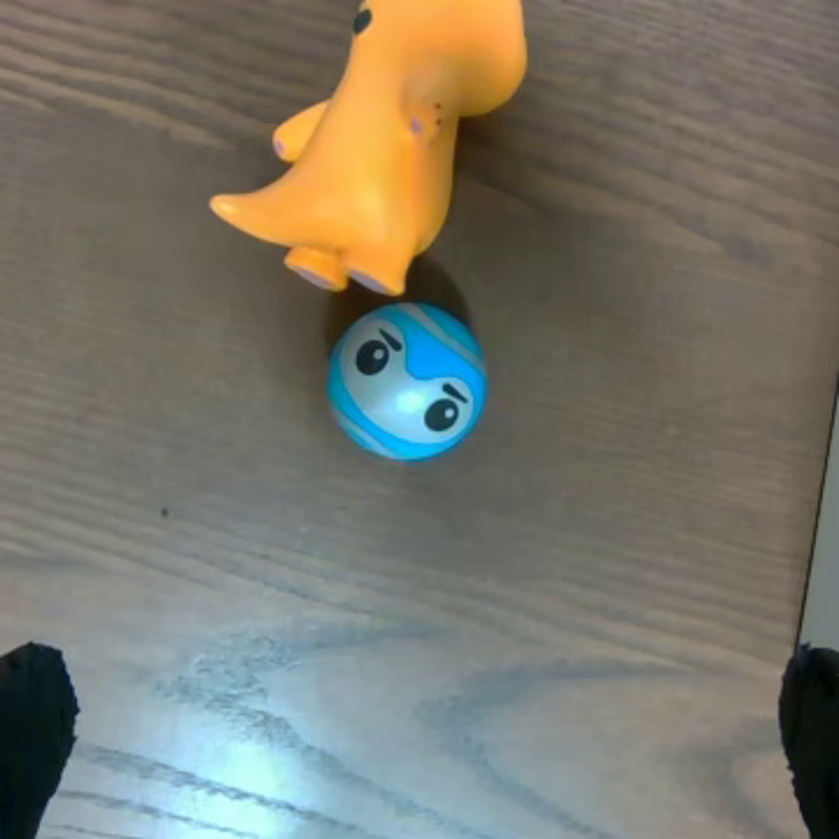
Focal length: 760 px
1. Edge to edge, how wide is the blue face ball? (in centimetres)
5.4 centimetres
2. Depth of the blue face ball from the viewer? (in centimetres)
25.7 centimetres
